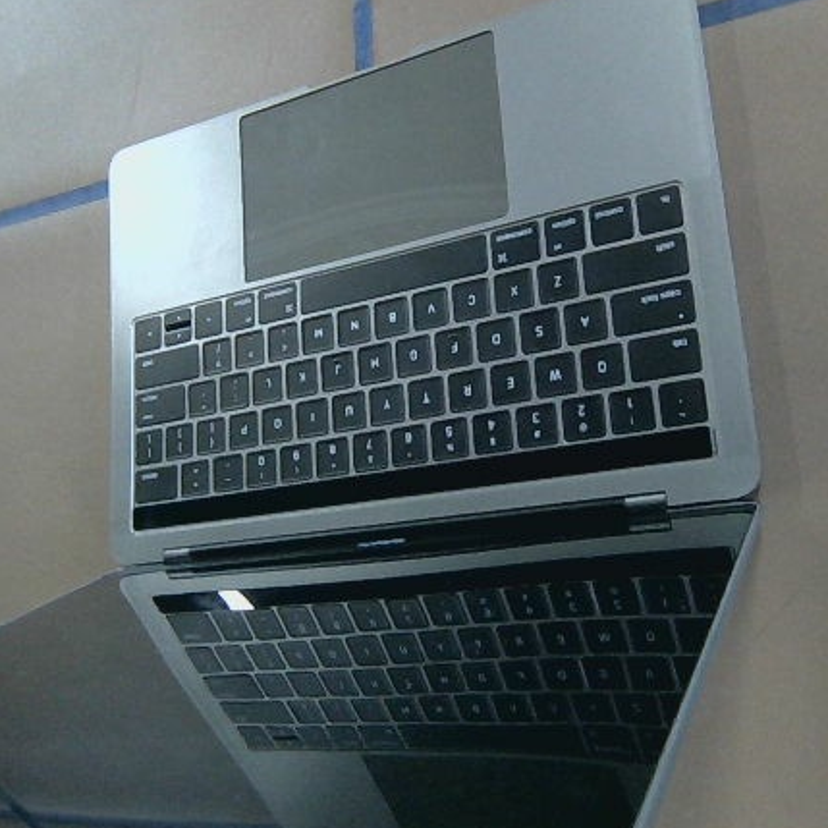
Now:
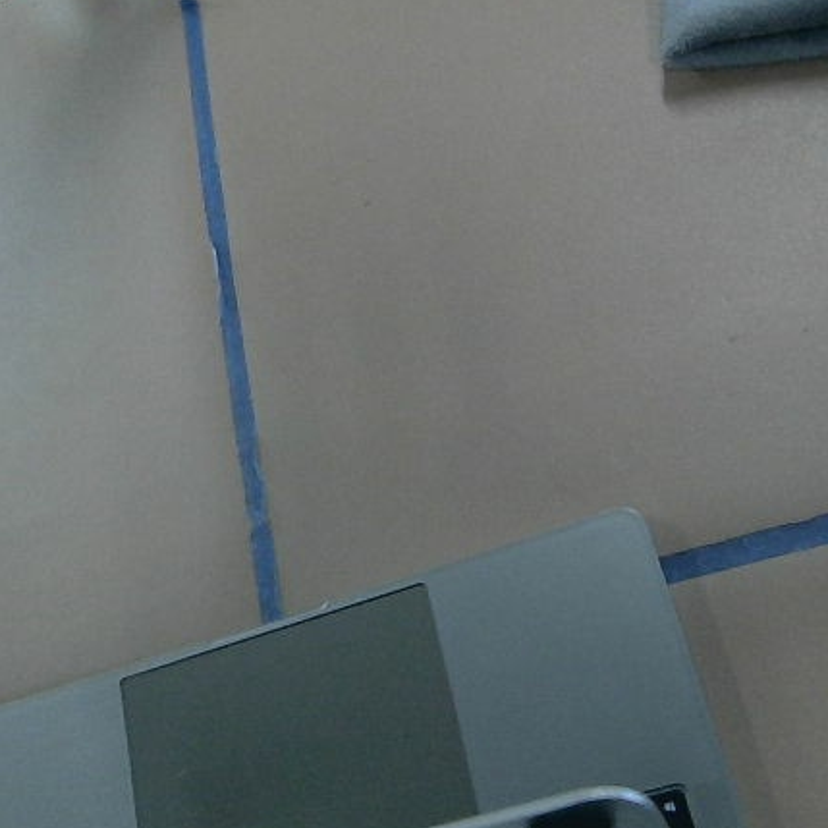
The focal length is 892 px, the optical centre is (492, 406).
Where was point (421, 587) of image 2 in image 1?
[489, 34]
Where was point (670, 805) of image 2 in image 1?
[666, 198]
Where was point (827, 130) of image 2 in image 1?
out of view
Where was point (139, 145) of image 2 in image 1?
out of view
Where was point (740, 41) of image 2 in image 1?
out of view
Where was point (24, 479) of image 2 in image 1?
out of view
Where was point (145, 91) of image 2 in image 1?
out of view
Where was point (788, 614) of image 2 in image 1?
[803, 48]
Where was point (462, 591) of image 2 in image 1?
[521, 35]
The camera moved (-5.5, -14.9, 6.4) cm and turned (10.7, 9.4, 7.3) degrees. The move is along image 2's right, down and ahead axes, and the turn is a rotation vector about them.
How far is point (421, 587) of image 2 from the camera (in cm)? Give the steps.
Same point in image 1: (489, 34)
Lens distortion: small
Without the rotation = (489, 34) rotated by (-10.7, -9.4, -7.3) degrees = (310, 225)
Parallax in y = 225 − 587 = -362 px
Pixels from centre = 225 − 406 = -181 px
Depth = (focal length × move down − pixels from centre × move ahead) / parallax = (892 × (-14.9) − (-181) × 6.4) / (-362) = (-13290.8 − (-1158.4)) / (-362) = -12132.4 / (-362) = 33.5 cm
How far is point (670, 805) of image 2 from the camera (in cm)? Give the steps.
Same point in image 1: (666, 198)
Lens distortion: small
Without the rotation = (666, 198) rotated by (-10.7, -9.4, -7.3) degrees = (499, 360)
Parallax in y = 360 − 805 = -445 px
Pixels from centre = 360 − 406 = -46 px
Depth = (focal length × move down − pixels from centre × move ahead) / parallax = (892 × (-14.9) − (-46) × 6.4) / (-445) = (-13290.8 − (-294.4)) / (-445) = -12996.4 / (-445) = 29.2 cm
